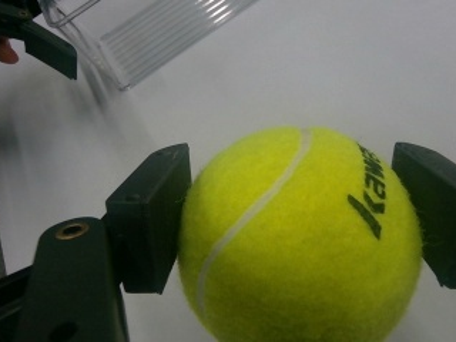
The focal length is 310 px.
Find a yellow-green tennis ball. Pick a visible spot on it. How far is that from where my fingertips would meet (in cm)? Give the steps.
Where the fingertips would meet: at (293, 188), depth ≈ 11.2 cm
Yellow-green tennis ball: at (299, 235), depth ≈ 6.5 cm
Ahead = object depth − fingertip depth = 6.5 − 11.2 = -4.7 cm
Right of the fingertips ≈ -0.2 cm
Down from the fingertips ≈ 0.7 cm
Total distance = √(ahead² + right² + down²) = √((-4.7)² + (-0.2)² + 0.7²) = 4.8 cm
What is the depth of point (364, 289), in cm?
6.5
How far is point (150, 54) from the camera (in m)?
0.289
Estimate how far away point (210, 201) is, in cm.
7.5
